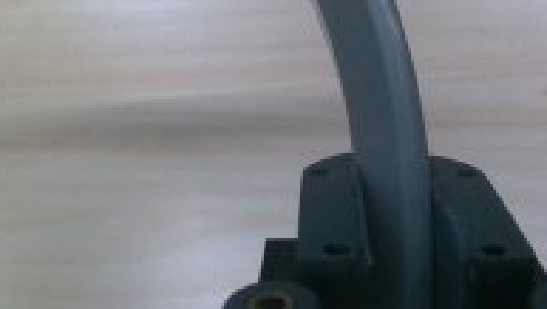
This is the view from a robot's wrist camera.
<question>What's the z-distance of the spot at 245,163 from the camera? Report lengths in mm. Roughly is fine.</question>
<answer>approximately 243 mm</answer>
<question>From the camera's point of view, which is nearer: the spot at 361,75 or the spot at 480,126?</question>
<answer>the spot at 361,75</answer>
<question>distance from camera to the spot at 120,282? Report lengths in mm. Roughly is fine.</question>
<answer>approximately 234 mm</answer>
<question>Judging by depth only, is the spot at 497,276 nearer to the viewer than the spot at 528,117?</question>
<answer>yes</answer>
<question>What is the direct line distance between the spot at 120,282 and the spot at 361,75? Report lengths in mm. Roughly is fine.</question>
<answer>approximately 167 mm</answer>
